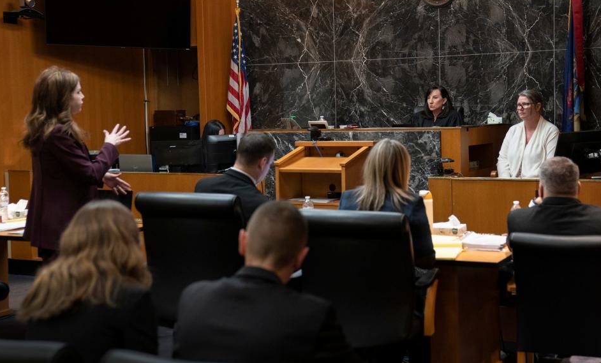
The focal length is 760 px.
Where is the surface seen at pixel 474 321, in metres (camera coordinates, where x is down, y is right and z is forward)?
(0.74, 0.91, 3.99)

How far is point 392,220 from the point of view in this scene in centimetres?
299

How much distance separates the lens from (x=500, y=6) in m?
9.25

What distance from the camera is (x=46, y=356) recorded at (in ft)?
5.34

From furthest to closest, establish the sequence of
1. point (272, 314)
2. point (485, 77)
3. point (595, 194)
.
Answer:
point (485, 77) → point (595, 194) → point (272, 314)

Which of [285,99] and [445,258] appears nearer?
[445,258]

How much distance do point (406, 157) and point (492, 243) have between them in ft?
2.28

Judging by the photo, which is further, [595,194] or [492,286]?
[595,194]

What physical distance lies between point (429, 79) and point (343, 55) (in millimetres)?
1253

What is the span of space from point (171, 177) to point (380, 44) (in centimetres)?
395

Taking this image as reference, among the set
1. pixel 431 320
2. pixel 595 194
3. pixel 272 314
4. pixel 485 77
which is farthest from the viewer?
pixel 485 77

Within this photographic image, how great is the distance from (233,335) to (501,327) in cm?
249

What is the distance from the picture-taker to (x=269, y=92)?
35.1 feet

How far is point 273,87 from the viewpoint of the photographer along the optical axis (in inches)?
421

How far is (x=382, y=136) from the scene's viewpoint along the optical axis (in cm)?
733

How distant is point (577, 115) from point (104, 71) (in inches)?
228

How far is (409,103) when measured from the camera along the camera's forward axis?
9.88 meters

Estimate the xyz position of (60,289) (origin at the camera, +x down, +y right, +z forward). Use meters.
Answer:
(0.29, -0.64, 2.02)

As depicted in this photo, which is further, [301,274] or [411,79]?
[411,79]

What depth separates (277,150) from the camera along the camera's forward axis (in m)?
7.69

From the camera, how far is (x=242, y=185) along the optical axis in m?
3.77

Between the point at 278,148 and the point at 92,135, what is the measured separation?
308 centimetres

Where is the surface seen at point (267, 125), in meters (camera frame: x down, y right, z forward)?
(-0.78, -0.47, 10.73)
